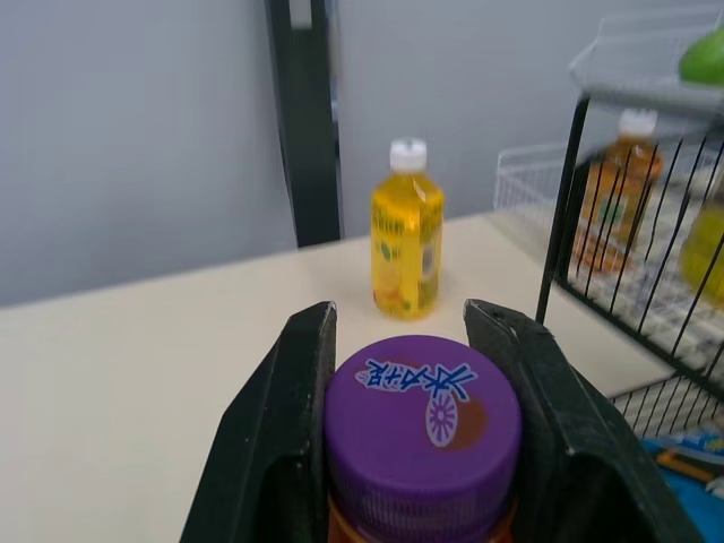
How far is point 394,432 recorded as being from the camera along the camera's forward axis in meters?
0.064

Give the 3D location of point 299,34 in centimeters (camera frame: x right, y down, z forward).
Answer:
(-7.7, -28.6, 53.0)

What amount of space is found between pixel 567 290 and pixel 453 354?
14.6cm

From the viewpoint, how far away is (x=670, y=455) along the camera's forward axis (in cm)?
19.9

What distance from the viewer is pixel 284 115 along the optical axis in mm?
581

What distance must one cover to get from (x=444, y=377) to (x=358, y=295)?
380 mm

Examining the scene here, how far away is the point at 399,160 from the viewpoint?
354 mm

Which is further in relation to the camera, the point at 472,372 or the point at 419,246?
the point at 419,246

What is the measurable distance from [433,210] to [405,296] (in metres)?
0.082

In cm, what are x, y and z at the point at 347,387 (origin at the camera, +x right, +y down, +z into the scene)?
(-0.2, 1.9, 7.2)

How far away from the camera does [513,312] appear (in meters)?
0.084

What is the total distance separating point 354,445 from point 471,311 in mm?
42

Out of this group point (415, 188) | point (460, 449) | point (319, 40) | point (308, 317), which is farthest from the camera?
point (319, 40)

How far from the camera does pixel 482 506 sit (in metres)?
0.060

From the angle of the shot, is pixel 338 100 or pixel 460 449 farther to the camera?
pixel 338 100

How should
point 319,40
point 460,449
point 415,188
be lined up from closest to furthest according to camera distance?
1. point 460,449
2. point 415,188
3. point 319,40

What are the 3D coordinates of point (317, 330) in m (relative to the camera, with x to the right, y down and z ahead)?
(-0.008, 0.010, 0.078)

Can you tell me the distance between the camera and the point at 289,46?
536 mm

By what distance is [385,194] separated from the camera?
0.369 m

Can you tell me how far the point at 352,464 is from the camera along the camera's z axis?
61 mm

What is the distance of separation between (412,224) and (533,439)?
30.5 cm

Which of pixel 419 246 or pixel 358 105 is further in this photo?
pixel 358 105

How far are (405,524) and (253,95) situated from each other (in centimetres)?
59.5
